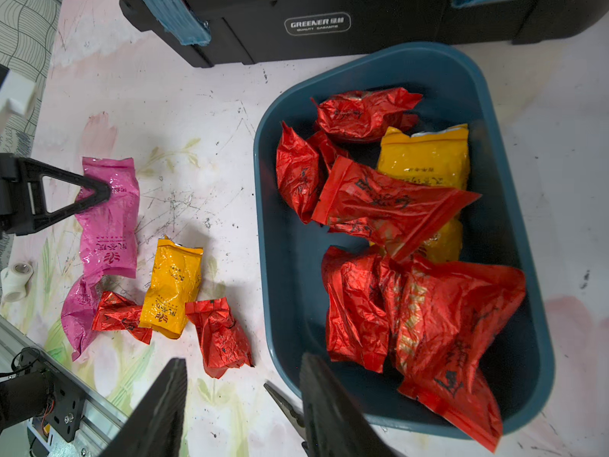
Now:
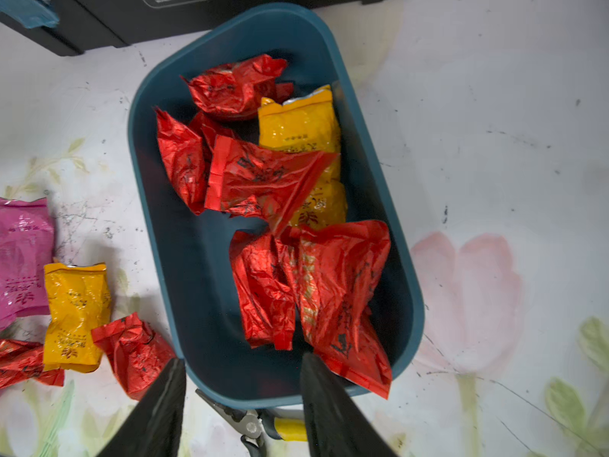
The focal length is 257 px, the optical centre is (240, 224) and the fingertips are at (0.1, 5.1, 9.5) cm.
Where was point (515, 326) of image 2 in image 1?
out of view
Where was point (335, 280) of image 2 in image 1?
[447, 316]
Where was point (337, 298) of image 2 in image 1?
[447, 334]
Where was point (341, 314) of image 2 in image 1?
[452, 351]
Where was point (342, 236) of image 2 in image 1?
[462, 275]
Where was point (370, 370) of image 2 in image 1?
[480, 417]
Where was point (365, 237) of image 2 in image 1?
[494, 282]
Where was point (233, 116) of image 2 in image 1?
[354, 139]
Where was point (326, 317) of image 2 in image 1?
[430, 351]
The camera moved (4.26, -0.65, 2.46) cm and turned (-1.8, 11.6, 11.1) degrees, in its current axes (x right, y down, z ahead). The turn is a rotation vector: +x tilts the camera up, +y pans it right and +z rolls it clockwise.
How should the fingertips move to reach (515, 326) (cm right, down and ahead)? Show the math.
In image 1: out of view, so can't triangulate
Estimated depth ≈ 18.3 cm
Right of the camera ≈ 19.6 cm
Down from the camera ≈ 6.9 cm
From the fingertips = (right, down, depth) − fingertips = (19.6, 6.9, 18.3) − (0.1, 5.1, 9.5) = (19.5, 1.8, 8.8) cm
Between the fingers? no
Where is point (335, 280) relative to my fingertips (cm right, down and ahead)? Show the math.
In image 1: (447, 316)
Lens distortion: small
Corrected for the turn = (447, 316) rotated by (1.8, -11.6, -11.1) degrees = (382, 265)
Parallax in x = 382 − 335 = 47 px
Pixels from centre = 382 − 240 = 142 px
Depth = (focal length × move right − pixels from centre × move ahead) ÷ parallax = (257 × 4.26 − 142 × 2.46) ÷ 47 = (1094.82 − 349.32) ÷ 47 = 745.5 ÷ 47 = 15.9 cm
Right of the camera ≈ 5.8 cm
Down from the camera ≈ 3.2 cm
From the fingertips = (right, down, depth) − fingertips = (5.8, 3.2, 15.9) − (0.1, 5.1, 9.5) = (5.7, -1.9, 6.4) cm
Between the fingers? no
